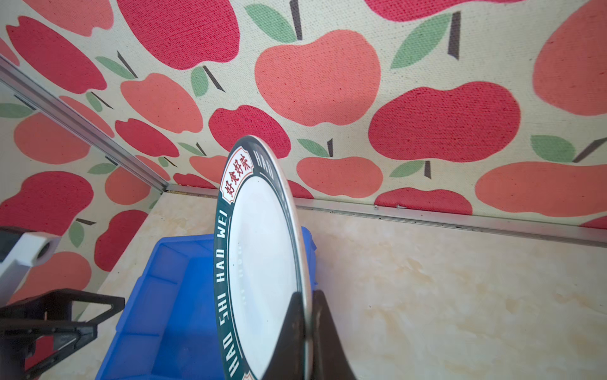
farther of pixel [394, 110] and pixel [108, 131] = pixel [108, 131]
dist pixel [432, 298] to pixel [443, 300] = 15mm
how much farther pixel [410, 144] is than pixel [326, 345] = 278mm
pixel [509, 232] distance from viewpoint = 379mm
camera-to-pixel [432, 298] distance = 353mm
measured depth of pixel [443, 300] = 348mm
